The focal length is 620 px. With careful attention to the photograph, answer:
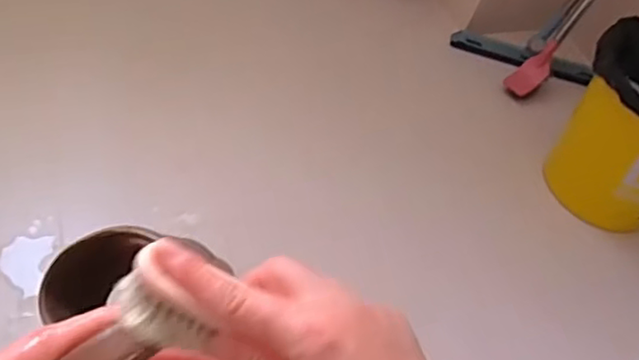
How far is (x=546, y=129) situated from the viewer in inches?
54.75

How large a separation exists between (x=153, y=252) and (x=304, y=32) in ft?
4.275

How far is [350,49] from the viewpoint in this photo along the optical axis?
5.018 feet

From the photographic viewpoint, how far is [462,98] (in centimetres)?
144.4

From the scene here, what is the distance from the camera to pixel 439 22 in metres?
1.471

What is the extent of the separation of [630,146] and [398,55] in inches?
23.89

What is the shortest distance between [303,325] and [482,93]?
1218 millimetres

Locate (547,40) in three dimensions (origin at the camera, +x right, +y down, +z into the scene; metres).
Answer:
(0.507, -0.314, 1.399)

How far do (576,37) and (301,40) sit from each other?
0.630 m

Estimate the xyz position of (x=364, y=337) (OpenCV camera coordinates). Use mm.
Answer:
(19, 69, 285)

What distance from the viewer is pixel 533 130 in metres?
1.391

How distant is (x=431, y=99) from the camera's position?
1.476 metres

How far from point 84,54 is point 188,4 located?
0.977 feet

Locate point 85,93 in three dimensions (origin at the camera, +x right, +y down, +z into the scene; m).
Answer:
(-0.535, -0.198, 1.380)

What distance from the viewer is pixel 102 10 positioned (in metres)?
1.418

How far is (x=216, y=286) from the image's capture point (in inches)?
11.55

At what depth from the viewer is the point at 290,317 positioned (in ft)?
0.930

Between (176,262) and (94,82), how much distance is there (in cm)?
120.1
